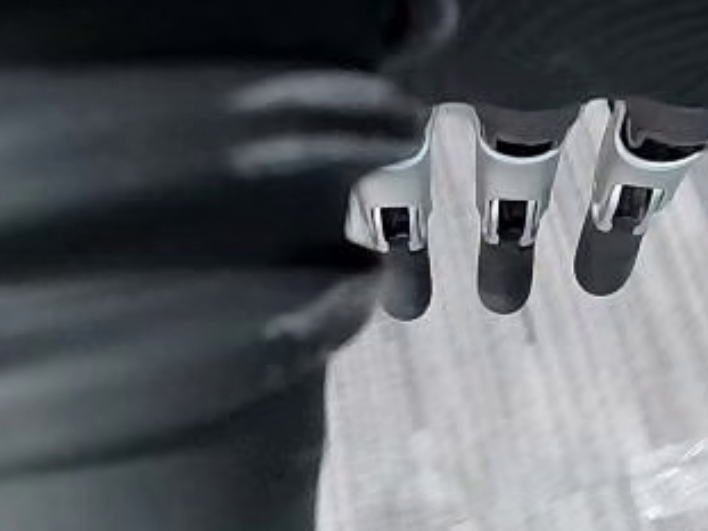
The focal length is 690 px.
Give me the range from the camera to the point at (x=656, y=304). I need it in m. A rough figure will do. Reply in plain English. Depth: 0.57 meters.
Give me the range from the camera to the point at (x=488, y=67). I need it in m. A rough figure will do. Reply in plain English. Depth: 0.08 meters.
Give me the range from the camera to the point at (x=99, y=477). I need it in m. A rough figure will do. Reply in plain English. Depth: 0.05 meters.
